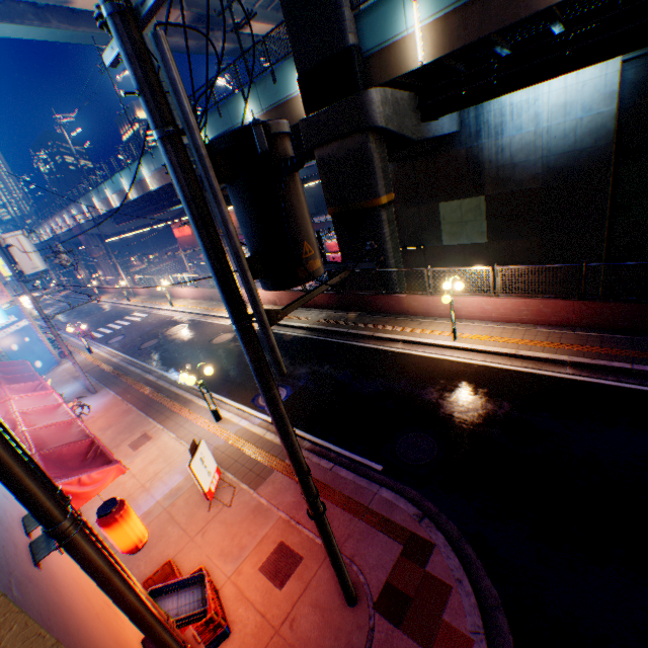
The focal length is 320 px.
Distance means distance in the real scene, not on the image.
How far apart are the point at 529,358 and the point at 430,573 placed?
24.1 feet

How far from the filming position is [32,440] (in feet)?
19.0

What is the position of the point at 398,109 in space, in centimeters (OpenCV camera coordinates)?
(332, -955, 1445)

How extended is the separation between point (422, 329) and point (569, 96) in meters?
14.5

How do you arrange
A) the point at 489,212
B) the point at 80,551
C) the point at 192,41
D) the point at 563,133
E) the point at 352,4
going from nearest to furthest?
the point at 80,551 < the point at 352,4 < the point at 563,133 < the point at 489,212 < the point at 192,41

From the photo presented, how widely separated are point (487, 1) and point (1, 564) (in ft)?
52.6

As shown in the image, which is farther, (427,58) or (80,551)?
(427,58)

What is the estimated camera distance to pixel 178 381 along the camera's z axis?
15.4 metres

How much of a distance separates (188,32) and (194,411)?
42823 mm

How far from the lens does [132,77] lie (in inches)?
99.7

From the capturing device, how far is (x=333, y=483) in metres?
7.85

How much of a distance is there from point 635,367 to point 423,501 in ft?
22.8

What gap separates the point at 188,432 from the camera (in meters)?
11.2

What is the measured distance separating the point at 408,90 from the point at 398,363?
13.4m

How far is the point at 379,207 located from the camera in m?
15.1

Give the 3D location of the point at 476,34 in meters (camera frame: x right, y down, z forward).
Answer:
(5.05, -9.58, 10.73)

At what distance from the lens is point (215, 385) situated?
46.4 feet

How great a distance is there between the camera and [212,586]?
589 cm

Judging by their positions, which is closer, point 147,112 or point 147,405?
point 147,112

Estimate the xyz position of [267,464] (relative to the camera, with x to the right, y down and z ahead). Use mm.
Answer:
(-1550, 3868, 8938)

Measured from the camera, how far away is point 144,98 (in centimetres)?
257

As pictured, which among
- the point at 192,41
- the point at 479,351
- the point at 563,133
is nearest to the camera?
the point at 479,351

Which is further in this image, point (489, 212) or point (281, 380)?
point (489, 212)
